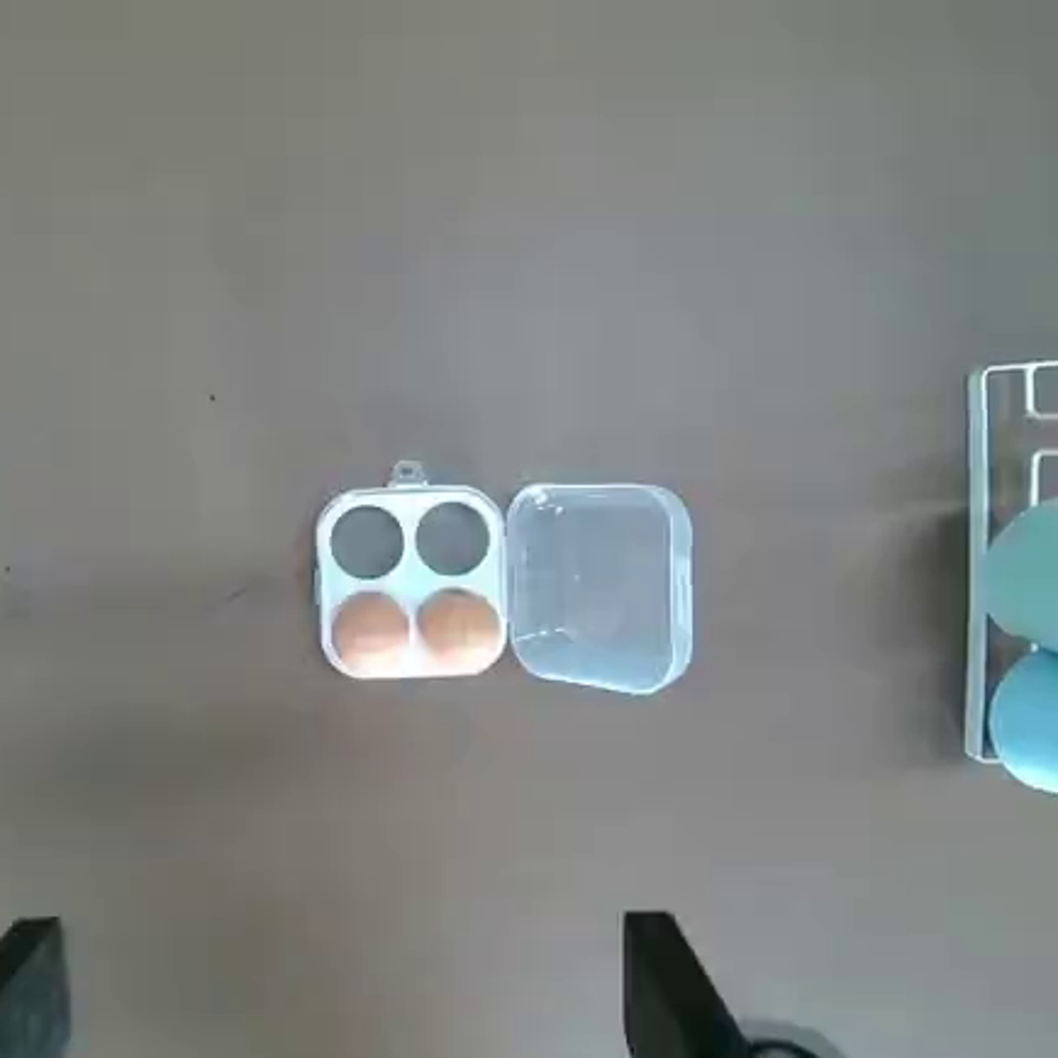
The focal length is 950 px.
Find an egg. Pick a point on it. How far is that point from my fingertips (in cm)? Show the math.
Where the fingertips would meet: at (353, 920), depth ≈ 15.6 cm
Egg: at (459, 622), depth ≈ 50.7 cm
Forward = object depth - fingertip depth = 50.7 - 15.6 = 35.1 cm
Right of the fingertips ≈ 3.7 cm
Down from the fingertips ≈ -3.7 cm
Total distance = √(forward² + right² + down²) = √(35.1² + 3.7² + (-3.7)²) = 35.5 cm
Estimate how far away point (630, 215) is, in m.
0.52
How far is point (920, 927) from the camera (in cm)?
57.1
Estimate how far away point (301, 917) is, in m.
0.57
